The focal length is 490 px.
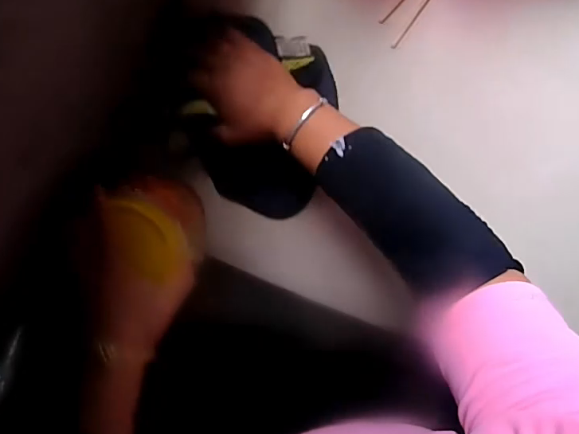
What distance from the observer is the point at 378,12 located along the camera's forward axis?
489 mm

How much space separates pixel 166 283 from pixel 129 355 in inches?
2.63

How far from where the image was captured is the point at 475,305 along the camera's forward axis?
0.28 m

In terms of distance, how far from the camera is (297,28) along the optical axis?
1.609ft

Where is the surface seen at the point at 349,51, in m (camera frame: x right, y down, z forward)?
(0.067, -0.174, 0.499)

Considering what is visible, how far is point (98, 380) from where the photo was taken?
342mm

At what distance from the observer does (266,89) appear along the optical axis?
1.443 ft

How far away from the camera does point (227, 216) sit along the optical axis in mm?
528

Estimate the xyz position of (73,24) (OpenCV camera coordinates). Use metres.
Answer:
(-0.141, -0.123, 0.279)

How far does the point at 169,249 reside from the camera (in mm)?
385

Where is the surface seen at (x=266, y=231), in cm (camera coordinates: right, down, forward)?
(-2.5, 1.5, 52.8)

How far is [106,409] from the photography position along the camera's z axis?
1.122 feet

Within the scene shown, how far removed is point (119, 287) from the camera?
0.36 m
